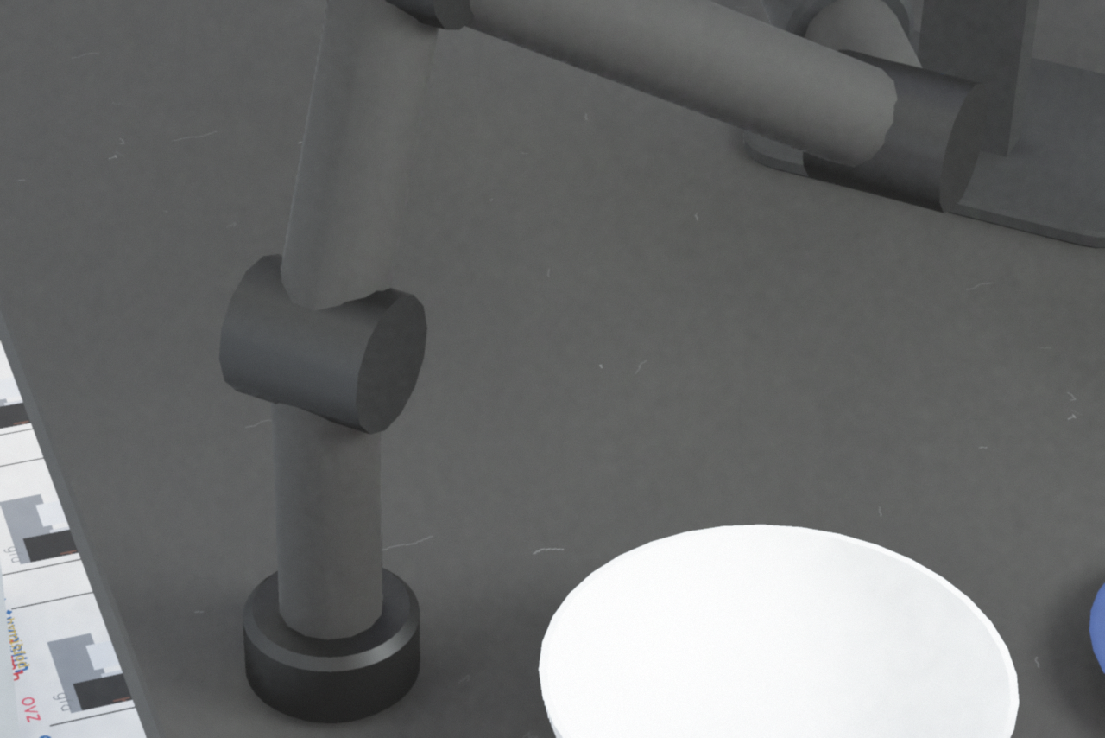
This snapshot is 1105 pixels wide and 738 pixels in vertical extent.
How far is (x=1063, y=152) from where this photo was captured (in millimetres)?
1530

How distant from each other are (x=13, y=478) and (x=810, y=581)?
1.746 metres

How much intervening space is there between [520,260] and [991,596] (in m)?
0.333

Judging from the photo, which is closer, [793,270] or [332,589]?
[332,589]

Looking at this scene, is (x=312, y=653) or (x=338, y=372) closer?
(x=338, y=372)

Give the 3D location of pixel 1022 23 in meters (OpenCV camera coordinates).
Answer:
(0.244, -0.179, 1.480)

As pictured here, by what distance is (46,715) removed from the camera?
252.4 centimetres

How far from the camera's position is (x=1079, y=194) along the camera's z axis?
149.5cm

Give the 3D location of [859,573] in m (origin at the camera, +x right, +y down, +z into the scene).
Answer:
(0.126, 0.084, 1.175)

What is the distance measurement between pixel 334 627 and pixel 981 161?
0.535 metres

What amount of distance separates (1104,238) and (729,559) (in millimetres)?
381

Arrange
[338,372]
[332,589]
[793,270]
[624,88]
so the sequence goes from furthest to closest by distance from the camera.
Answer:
[624,88] > [793,270] > [332,589] > [338,372]

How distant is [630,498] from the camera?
1287mm

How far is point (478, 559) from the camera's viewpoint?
4.097ft

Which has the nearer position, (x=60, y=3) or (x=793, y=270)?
(x=793, y=270)

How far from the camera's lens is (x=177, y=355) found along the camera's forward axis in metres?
1.372

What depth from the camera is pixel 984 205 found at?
4.868ft

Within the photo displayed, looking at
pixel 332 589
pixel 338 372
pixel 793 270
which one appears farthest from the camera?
pixel 793 270

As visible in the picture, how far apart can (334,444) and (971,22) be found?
0.542m

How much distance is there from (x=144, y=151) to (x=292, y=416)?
47.4 centimetres

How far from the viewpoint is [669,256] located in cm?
145.5

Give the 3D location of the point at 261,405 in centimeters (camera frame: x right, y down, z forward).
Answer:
(-13.7, 1.7, 133.9)

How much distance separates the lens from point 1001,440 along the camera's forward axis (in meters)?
1.330
